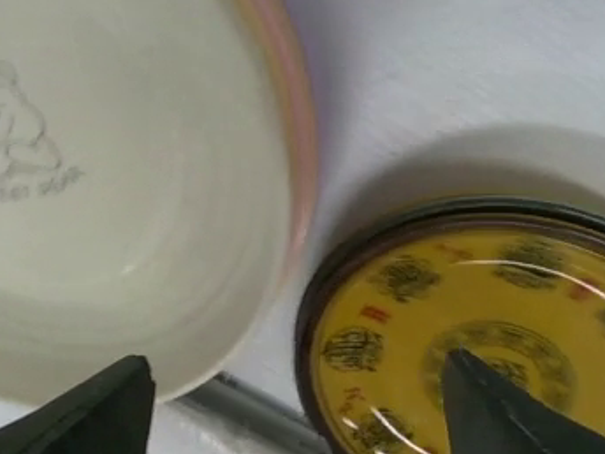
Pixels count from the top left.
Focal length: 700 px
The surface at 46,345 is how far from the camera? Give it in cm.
Roughly 28.5 centimetres

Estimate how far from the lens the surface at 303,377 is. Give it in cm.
Roughly 27.6 centimetres

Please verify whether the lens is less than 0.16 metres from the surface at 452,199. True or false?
False

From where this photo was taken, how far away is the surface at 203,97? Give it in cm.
Roughly 22.7 centimetres

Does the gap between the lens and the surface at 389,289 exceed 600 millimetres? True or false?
False

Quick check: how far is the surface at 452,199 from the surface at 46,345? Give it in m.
Roughly 0.176 metres

